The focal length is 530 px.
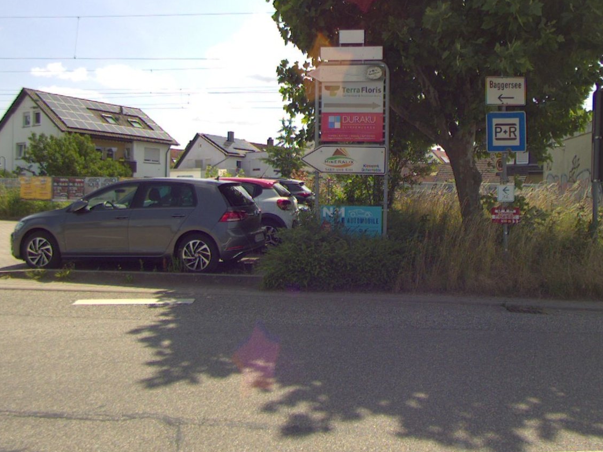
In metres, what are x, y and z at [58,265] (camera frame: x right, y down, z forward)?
(-4.08, 0.64, 9.01)

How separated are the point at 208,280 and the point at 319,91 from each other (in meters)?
3.48

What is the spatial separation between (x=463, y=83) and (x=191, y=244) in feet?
19.4

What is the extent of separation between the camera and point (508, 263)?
7812 millimetres

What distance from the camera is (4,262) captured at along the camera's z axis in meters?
9.32

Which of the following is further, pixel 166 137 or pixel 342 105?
pixel 166 137

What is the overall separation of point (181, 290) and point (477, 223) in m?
5.48

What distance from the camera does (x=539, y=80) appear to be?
8.17 m

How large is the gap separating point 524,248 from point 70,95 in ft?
171

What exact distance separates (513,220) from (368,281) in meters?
2.39

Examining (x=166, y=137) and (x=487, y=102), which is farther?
(x=166, y=137)

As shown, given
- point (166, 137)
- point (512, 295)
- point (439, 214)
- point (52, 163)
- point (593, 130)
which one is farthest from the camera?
point (166, 137)

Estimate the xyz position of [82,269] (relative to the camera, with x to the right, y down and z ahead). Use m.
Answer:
(-3.48, 0.67, 8.52)

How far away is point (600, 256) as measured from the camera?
7.64m

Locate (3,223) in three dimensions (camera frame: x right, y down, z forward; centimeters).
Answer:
(-940, -10, 1689)

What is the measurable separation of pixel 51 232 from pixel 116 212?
1.11 m

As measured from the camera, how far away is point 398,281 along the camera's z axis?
7513 millimetres

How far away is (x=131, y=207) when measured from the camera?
321 inches

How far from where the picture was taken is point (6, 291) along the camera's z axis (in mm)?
7167

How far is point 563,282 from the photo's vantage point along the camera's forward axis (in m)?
7.41

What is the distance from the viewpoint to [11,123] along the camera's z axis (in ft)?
163

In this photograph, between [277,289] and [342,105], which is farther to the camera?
[342,105]

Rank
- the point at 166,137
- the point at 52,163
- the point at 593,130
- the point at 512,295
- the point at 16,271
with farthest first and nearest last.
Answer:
the point at 166,137, the point at 52,163, the point at 593,130, the point at 16,271, the point at 512,295
